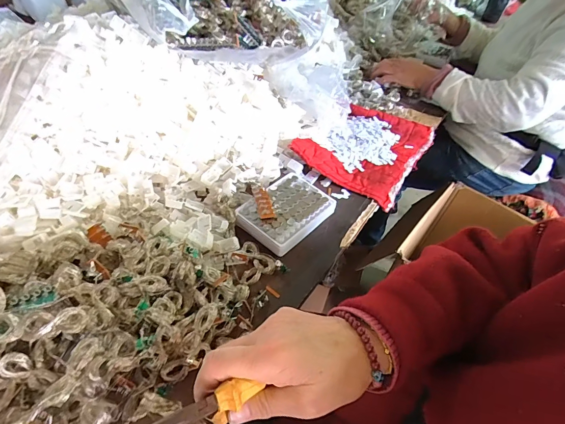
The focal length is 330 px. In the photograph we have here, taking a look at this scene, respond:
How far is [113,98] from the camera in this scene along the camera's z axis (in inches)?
19.51

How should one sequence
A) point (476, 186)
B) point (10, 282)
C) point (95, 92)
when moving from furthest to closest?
point (476, 186) → point (95, 92) → point (10, 282)

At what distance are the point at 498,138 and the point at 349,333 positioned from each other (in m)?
0.880

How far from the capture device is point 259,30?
621 millimetres

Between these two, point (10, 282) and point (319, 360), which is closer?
point (319, 360)

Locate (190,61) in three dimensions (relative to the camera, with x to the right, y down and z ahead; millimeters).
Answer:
(-160, -261, 578)

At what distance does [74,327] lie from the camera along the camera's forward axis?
1.074ft

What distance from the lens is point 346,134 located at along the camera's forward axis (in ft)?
2.221

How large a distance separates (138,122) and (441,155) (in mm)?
822

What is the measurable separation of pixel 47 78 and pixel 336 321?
50.8 centimetres

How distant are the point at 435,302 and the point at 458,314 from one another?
27mm

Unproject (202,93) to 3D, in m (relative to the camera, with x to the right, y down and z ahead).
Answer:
(-0.136, -0.201, 0.565)

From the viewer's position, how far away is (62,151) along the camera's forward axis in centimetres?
46.9

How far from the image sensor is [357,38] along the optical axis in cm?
108.0

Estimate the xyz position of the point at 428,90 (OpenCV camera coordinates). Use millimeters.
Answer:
(363, -302, 828)

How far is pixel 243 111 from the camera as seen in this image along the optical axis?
0.575 meters

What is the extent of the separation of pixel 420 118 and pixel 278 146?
1.274 ft

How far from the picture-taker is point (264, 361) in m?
0.217

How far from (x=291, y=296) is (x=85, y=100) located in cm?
40.6

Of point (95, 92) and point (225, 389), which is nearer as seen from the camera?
point (225, 389)

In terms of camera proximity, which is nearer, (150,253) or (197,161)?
(150,253)

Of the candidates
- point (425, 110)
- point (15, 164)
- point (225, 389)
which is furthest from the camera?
point (425, 110)

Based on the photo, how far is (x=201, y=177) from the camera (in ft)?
1.669
